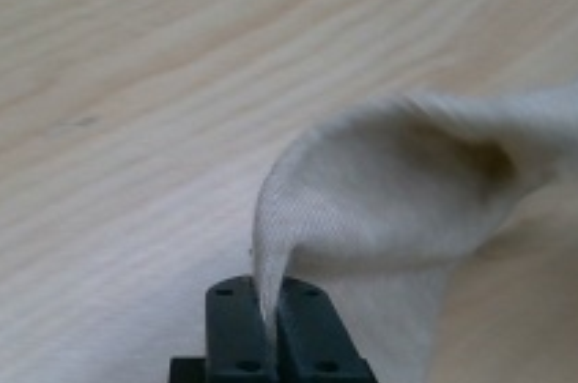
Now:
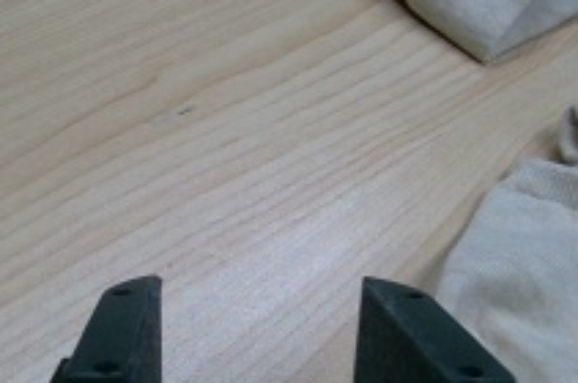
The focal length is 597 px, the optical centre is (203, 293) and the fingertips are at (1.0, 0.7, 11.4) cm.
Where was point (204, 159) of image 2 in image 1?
[101, 183]
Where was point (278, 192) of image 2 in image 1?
[183, 227]
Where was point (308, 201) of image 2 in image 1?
[219, 237]
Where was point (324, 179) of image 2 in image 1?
[240, 210]
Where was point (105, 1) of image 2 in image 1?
out of view
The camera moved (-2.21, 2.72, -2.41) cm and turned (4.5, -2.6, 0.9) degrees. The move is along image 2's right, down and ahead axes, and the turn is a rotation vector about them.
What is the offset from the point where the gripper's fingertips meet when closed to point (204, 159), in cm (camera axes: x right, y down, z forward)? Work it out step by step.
In image 1: (101, 183)
Lens distortion: small
Without the rotation = (101, 183) rotated by (-4.5, 2.6, -0.9) degrees = (128, 233)
Disparity in x = 128 - 204 = -76 px
Pixels from centre = 128 - 203 = -75 px
Depth = (focal length * move right - pixels from centre * move ahead) / disparity = (597 * (-2.21) - (-75) * (-2.41)) / (-76) = (-1319.37 - 180.75) / (-76) = -1500.12 / (-76) = 19.7 cm
Right of the camera = (x - centre x) * depth / focal length = (204 - 203) * 19.7 / 597 = 0.0 cm
Down from the camera = (y - centre y) * depth / focal length = (159 - 293) * 19.7 / 597 = -4.4 cm
Offset = (right, down, depth) - fingertips = (0.0, -4.4, 19.7) - (1.0, 0.7, 11.4) = (-1.0, -5.1, 8.3) cm
Between the fingers? no
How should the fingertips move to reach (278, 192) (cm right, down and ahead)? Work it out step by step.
In image 1: (183, 227)
Lens distortion: small
Without the rotation = (183, 227) rotated by (-4.5, 2.6, -0.9) degrees = (209, 274)
Disparity in y = 274 - 192 = 82 px
Pixels from centre = 274 - 293 = -19 px
Depth = (focal length * move down - pixels from centre * move ahead) / disparity = (597 * 2.72 - (-19) * (-2.41)) / 82 = (1623.84 - 45.79) / 82 = 1578.05 / 82 = 19.2 cm
Right of the camera = (x - centre x) * depth / focal length = (278 - 203) * 19.2 / 597 = 2.4 cm
Down from the camera = (y - centre y) * depth / focal length = (192 - 293) * 19.2 / 597 = -3.2 cm
Offset = (right, down, depth) - fingertips = (2.4, -3.2, 19.2) - (1.0, 0.7, 11.4) = (1.4, -3.9, 7.8) cm
Between the fingers? no
